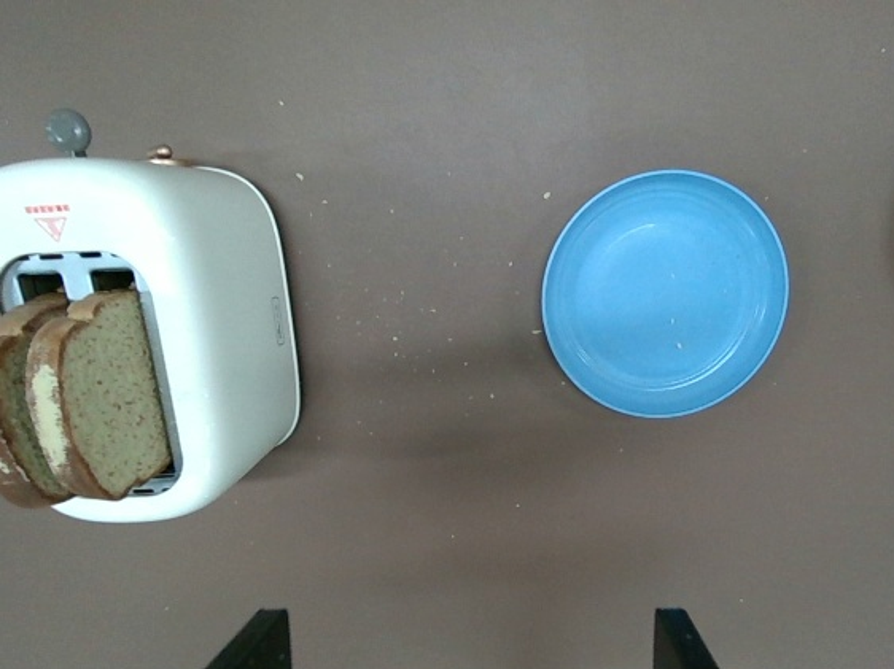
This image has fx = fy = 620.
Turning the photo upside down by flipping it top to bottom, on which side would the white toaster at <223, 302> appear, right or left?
Left

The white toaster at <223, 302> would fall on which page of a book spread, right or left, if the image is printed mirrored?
Right

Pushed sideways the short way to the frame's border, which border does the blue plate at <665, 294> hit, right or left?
Right

